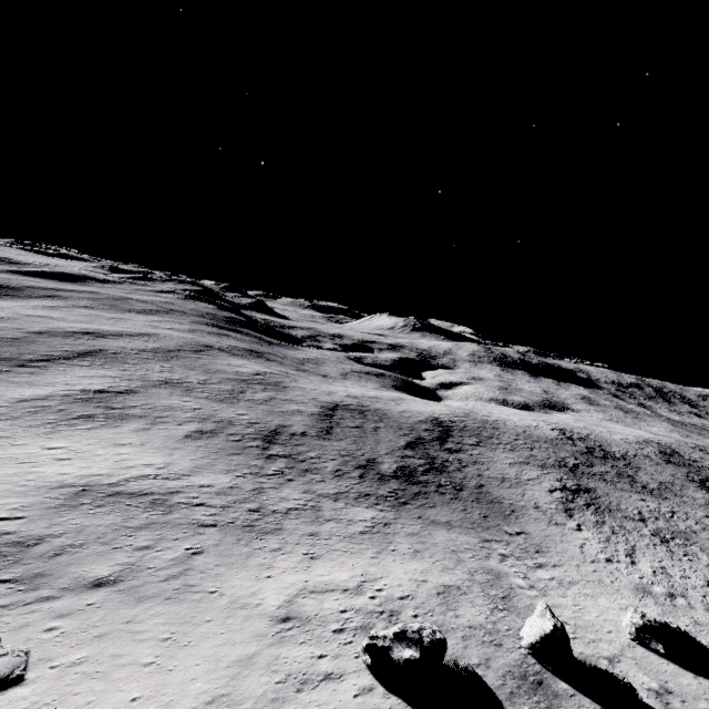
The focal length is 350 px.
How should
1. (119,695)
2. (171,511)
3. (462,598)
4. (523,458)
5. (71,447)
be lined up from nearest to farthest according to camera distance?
1. (119,695)
2. (462,598)
3. (171,511)
4. (71,447)
5. (523,458)

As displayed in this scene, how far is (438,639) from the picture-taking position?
1427cm

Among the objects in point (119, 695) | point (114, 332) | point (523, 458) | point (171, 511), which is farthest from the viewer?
point (114, 332)

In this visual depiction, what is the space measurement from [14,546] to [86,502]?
4.68m

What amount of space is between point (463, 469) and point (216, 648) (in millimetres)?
37417

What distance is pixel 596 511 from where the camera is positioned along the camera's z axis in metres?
41.1

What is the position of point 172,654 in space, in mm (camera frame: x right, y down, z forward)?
(-6390, 10507, 12430)

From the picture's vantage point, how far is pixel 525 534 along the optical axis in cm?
3366

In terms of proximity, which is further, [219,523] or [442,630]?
[219,523]

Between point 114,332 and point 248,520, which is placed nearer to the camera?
point 248,520

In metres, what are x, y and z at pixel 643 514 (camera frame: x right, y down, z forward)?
(34.57, 19.18, 42.47)

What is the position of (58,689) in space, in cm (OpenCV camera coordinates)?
(-867, 980, 1037)

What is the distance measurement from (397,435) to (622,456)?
4472 centimetres

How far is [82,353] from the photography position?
60312 mm

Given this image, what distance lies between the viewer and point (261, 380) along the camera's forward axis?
2532 inches

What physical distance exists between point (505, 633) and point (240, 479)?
21.1 metres

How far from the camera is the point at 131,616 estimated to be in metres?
13.8

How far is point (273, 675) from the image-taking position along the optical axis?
12.4m

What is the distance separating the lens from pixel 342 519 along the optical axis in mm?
27688

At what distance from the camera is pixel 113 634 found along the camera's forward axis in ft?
42.0

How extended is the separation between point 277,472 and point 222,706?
2243cm

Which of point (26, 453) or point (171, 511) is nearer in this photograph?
point (171, 511)

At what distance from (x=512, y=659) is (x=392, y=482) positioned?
21182 mm
